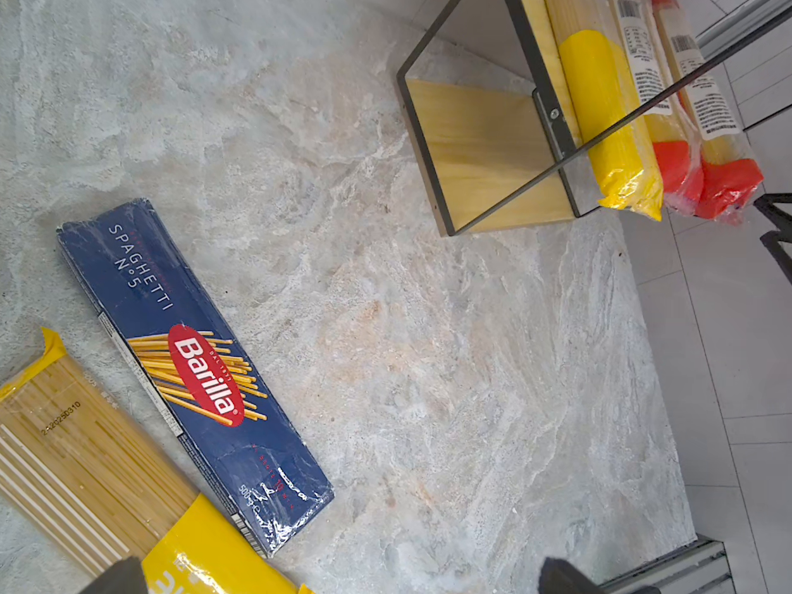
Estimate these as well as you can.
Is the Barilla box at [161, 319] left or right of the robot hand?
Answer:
left
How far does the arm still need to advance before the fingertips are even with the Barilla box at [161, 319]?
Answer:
8.6 in
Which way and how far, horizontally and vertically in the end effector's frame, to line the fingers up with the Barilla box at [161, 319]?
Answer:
left 5.3 in and down 1.8 in
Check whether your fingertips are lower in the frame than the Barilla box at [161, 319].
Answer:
yes
